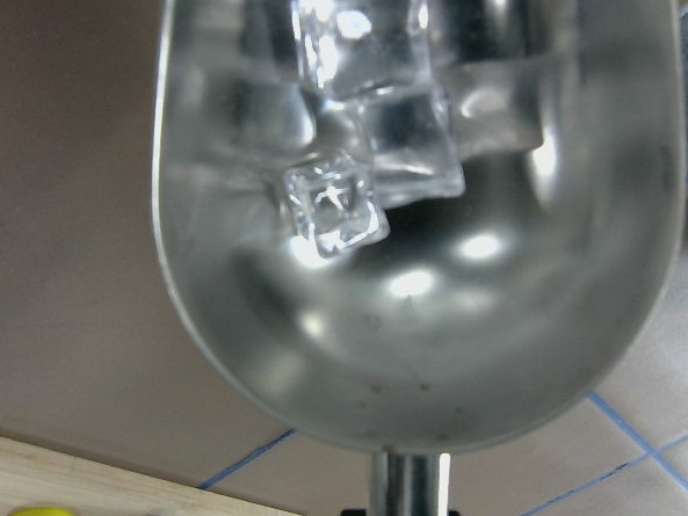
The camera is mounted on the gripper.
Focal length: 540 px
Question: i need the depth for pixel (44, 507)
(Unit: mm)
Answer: 470

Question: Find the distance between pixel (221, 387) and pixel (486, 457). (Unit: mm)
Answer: 312

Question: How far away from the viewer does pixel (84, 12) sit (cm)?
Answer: 24

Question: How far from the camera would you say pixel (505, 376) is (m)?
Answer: 0.15

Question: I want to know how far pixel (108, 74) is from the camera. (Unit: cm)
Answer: 26

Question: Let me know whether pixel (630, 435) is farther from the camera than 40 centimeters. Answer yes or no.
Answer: yes

